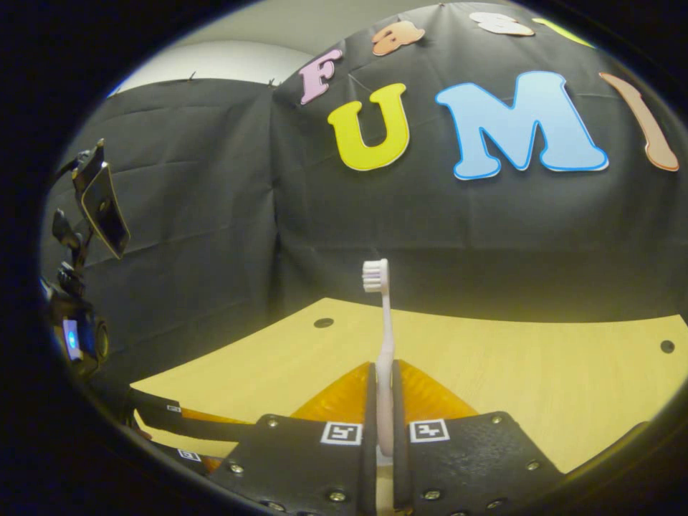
Camera-wise, the table at (532, 365) or pixel (509, 171), which is closer?
the table at (532, 365)
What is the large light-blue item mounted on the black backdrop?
The letter M
what depth is the toothbrush at (386, 366) at
126 mm
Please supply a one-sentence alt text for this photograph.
A robotic gripper holds a toothbrush upright in front of a pale wooden table and a black backdrop decorated with colourful letters.
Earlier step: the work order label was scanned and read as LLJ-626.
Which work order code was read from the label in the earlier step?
LLJ-626
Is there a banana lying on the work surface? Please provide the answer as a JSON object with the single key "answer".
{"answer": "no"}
